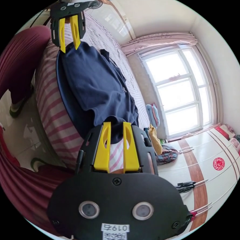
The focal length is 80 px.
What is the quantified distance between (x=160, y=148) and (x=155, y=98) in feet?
5.087

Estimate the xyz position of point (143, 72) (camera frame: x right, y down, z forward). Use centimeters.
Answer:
(63.0, -128.0, 178.4)

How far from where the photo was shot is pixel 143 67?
1.730 meters

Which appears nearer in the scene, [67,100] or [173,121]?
[67,100]

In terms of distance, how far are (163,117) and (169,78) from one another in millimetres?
1213

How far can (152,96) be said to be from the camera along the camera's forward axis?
192.1cm

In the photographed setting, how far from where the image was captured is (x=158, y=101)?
1.904 meters

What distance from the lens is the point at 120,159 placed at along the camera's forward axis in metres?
0.265

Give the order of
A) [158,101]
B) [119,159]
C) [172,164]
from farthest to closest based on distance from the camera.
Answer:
[158,101]
[172,164]
[119,159]

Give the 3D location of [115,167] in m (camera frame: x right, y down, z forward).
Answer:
(-0.016, 0.160, 0.225)

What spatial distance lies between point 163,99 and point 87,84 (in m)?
2.431

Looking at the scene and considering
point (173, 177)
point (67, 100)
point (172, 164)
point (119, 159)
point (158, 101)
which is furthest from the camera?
point (158, 101)

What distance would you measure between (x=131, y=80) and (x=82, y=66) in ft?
3.216

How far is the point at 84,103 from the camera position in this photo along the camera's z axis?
18.5 centimetres

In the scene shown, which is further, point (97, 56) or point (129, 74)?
point (129, 74)

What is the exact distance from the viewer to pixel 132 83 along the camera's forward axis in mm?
1058

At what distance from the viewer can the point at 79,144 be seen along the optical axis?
0.186m

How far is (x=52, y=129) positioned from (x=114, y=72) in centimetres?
51.3

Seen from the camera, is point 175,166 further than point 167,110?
No

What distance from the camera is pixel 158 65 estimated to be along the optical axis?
179.3cm

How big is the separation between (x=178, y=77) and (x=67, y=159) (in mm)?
2789

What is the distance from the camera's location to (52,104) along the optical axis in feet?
0.531

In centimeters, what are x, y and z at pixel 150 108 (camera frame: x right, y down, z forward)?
(68.8, -25.2, 160.5)
